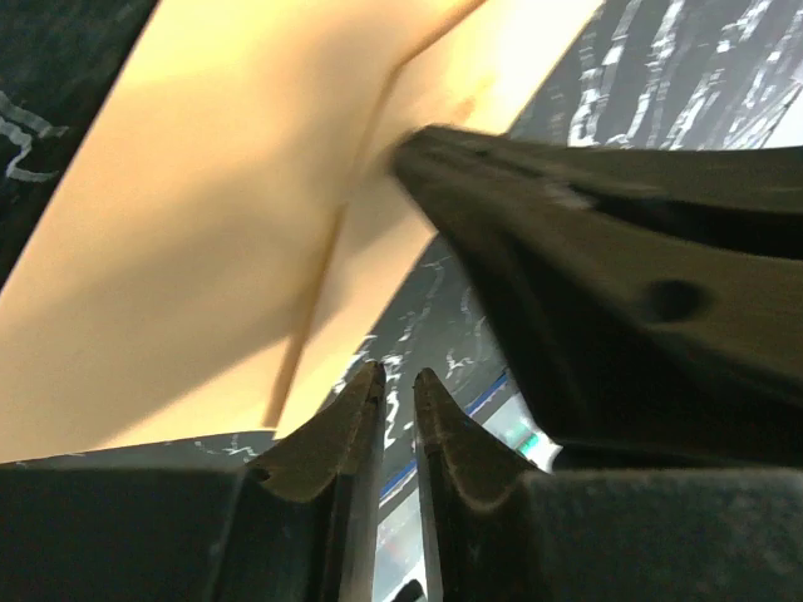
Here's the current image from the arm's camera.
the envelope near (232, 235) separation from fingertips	5.9 cm
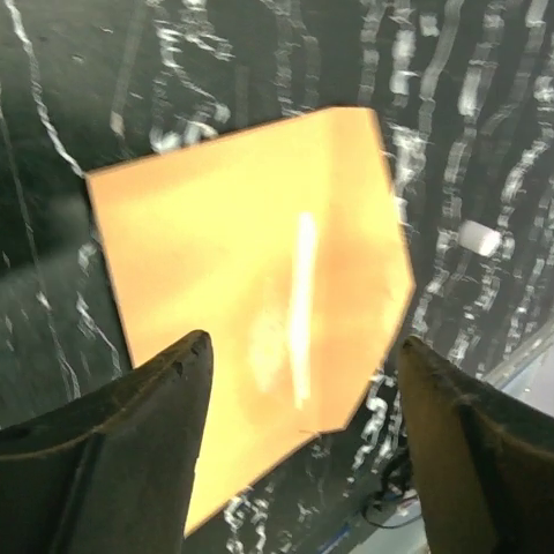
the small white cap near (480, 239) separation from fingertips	24.3 cm
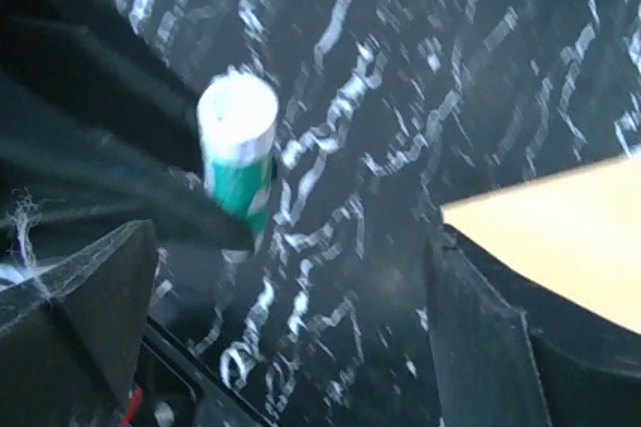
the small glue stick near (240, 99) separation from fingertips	4.2 cm
